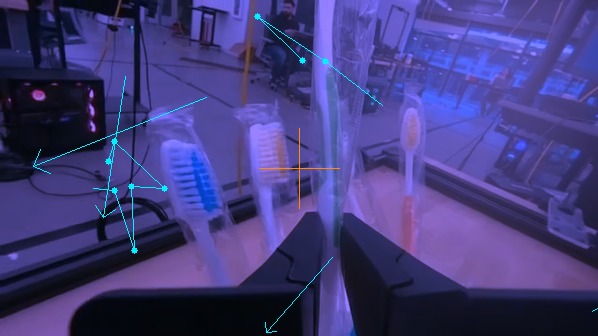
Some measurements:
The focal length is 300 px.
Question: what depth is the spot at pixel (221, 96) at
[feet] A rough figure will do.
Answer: 12 ft

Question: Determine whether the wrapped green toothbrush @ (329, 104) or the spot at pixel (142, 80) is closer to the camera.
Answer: the wrapped green toothbrush @ (329, 104)

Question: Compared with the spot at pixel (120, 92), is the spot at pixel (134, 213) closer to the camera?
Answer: yes

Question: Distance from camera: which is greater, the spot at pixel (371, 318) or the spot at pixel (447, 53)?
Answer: the spot at pixel (447, 53)

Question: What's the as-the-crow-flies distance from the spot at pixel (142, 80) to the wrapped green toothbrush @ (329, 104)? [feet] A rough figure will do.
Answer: 13 ft

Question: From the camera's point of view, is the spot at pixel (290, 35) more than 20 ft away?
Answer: no

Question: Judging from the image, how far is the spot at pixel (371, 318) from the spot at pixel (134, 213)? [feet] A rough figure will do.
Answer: 6 ft

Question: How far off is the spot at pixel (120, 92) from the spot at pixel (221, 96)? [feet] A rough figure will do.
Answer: 4 ft

